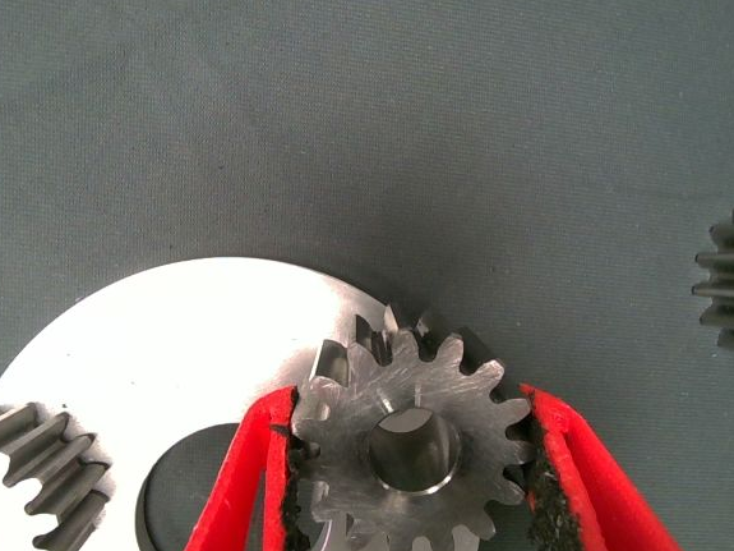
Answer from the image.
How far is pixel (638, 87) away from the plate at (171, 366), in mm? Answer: 159 millimetres
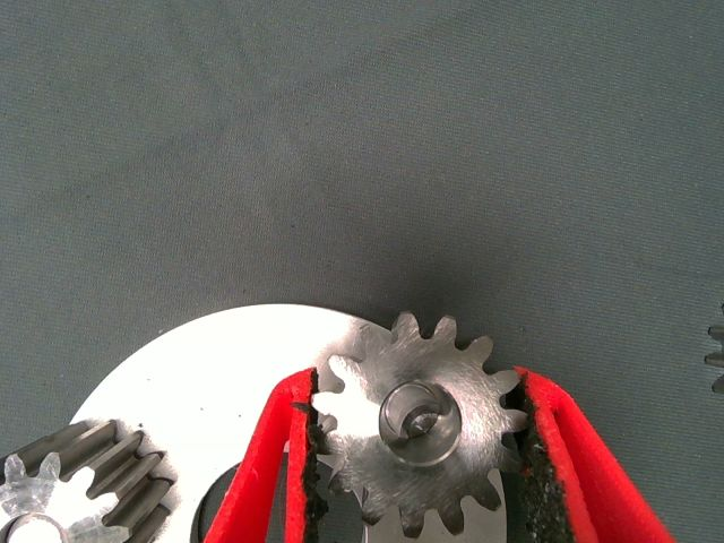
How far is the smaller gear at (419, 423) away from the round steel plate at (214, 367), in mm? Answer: 74 millimetres
